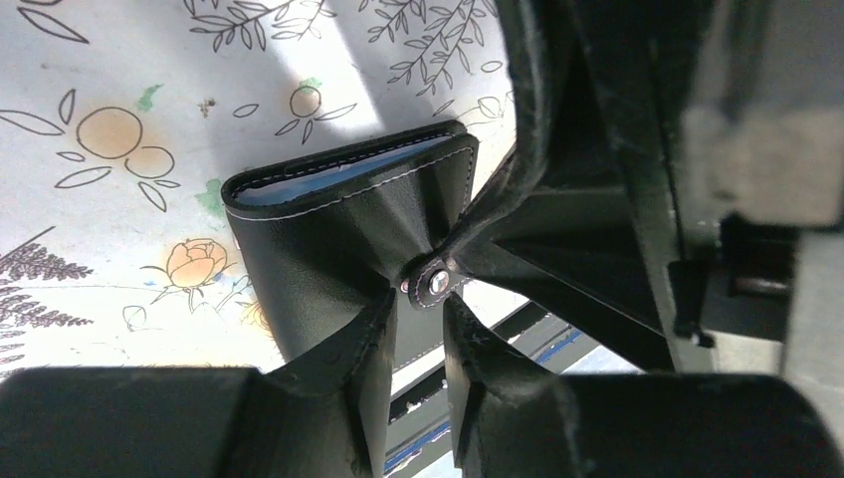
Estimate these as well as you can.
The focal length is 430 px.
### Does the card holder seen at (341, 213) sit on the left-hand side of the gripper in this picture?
yes

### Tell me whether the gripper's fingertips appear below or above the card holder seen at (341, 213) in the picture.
below

